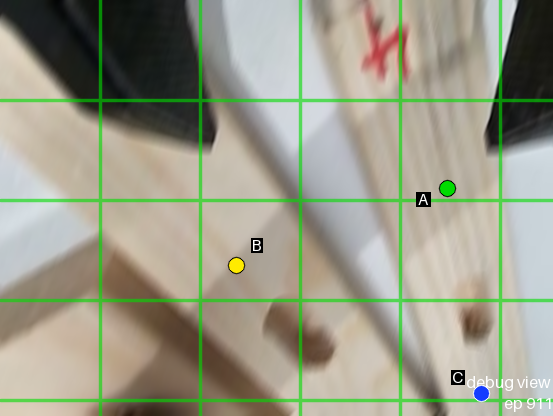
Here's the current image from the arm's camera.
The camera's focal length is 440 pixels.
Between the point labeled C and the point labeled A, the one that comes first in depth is the point labeled A.
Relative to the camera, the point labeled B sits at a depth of 0.12 metres.
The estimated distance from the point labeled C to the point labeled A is 0.11 metres.
